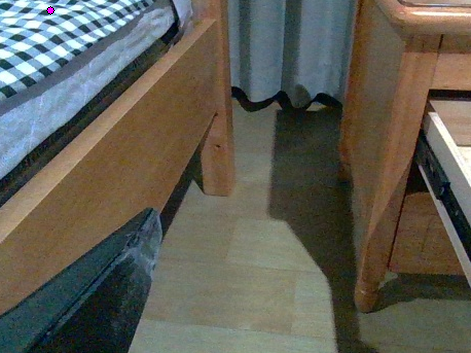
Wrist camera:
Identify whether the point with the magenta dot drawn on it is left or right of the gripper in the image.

left

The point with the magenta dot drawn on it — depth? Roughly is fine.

0.35 m

